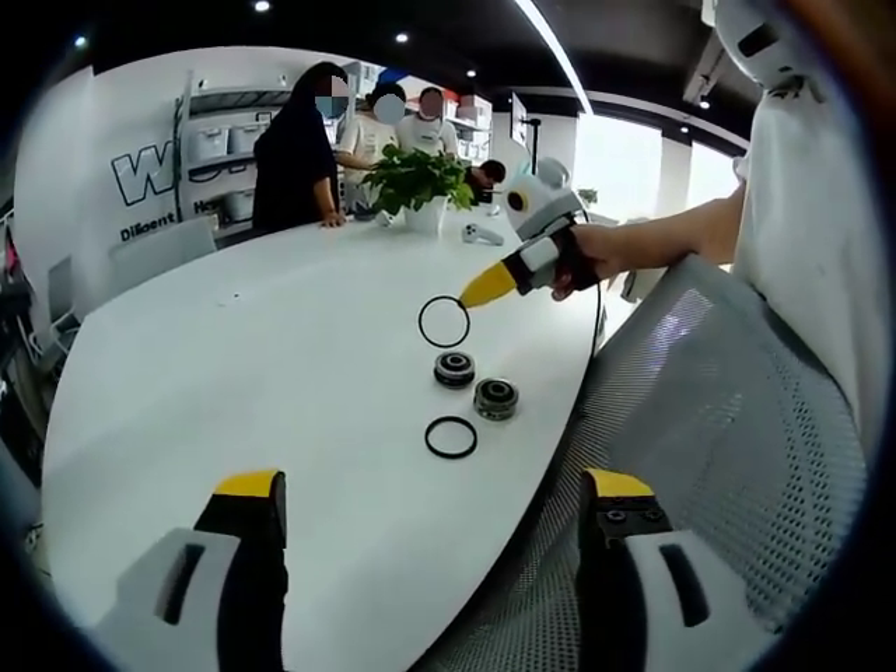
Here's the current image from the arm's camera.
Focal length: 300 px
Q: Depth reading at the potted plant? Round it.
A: 32 inches
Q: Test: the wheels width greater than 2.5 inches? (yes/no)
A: no
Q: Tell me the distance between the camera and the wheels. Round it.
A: 12 inches
